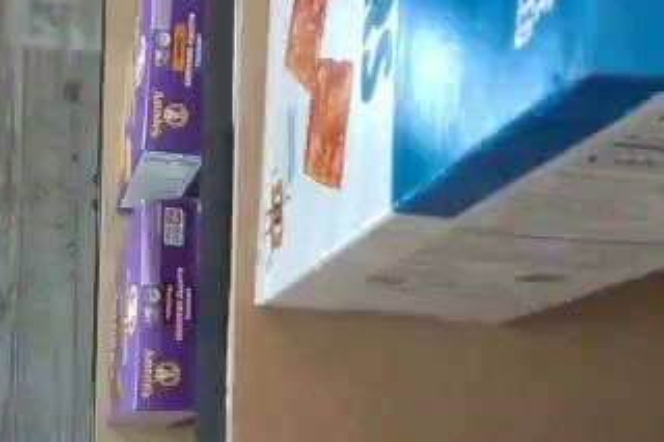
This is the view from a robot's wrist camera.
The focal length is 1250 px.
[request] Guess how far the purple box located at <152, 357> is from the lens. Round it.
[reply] 80 centimeters
